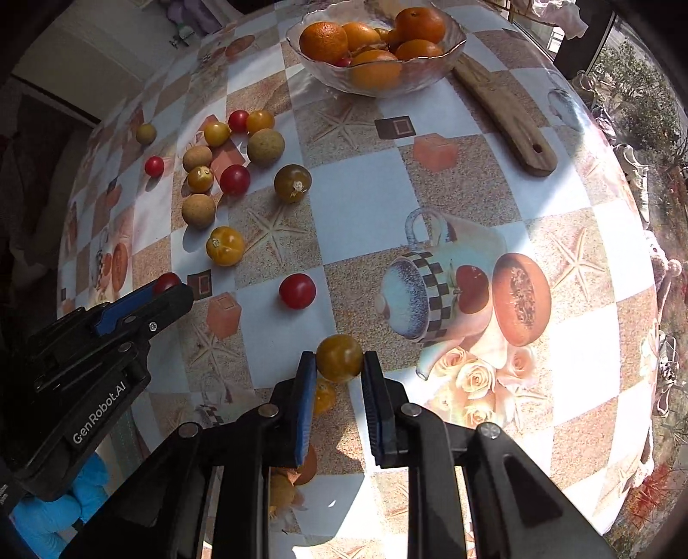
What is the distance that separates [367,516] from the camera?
134 millimetres

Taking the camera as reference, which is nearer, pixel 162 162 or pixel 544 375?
pixel 544 375

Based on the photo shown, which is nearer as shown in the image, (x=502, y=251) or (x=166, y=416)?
(x=502, y=251)

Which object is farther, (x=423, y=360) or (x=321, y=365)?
(x=423, y=360)

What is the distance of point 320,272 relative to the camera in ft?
0.506

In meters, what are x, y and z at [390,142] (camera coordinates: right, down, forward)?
(0.034, -0.098, 0.150)

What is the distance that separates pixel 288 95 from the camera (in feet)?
0.564

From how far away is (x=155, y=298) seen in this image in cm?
12.1

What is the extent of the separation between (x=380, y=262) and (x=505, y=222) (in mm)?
81

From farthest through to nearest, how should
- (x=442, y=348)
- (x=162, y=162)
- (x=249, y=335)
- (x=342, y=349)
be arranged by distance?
(x=162, y=162)
(x=249, y=335)
(x=442, y=348)
(x=342, y=349)

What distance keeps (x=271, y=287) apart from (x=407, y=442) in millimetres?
123

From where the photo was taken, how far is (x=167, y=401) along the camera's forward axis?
179mm

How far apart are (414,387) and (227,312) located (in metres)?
0.127

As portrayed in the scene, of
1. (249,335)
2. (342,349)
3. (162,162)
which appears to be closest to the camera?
(342,349)

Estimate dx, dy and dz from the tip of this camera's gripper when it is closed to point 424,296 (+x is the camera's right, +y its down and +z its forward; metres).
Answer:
(0.046, -0.035, 0.010)

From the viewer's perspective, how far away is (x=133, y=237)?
0.670 feet

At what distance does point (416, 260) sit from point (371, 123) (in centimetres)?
10.2

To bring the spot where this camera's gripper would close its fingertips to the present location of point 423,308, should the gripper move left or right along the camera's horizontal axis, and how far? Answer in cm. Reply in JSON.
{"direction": "right", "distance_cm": 4.6}

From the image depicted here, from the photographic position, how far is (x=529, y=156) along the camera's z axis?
0.387ft

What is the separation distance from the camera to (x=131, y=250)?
0.203m

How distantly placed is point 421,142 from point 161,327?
190 mm

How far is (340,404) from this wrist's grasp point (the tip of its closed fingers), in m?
0.033

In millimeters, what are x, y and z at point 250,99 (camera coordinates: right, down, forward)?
(-79, -177, 183)

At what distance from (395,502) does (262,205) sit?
21.9cm

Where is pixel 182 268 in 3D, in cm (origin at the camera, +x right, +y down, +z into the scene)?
(-12.2, -2.0, 18.2)

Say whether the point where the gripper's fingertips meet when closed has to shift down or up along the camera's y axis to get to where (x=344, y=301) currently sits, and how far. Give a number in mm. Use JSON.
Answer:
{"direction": "up", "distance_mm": 32}

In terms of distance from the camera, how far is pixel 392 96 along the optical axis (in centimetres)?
15.1
